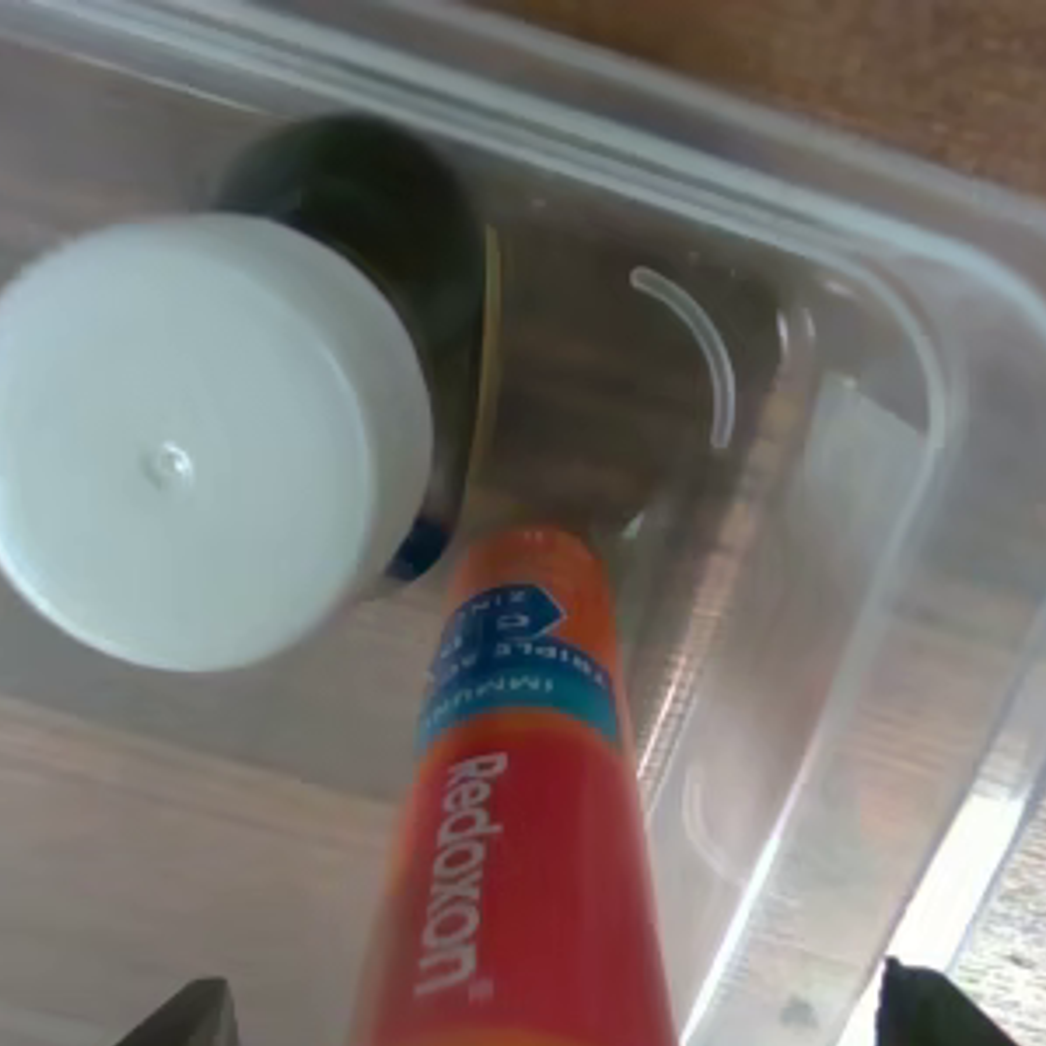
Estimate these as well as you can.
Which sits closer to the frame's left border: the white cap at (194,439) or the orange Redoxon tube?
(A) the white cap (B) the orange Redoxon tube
(A) the white cap
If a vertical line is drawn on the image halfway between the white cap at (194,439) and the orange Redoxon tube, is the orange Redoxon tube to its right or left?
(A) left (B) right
(B) right
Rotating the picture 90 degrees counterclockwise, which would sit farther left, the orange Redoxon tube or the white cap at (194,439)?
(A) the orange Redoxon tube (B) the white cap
(B) the white cap
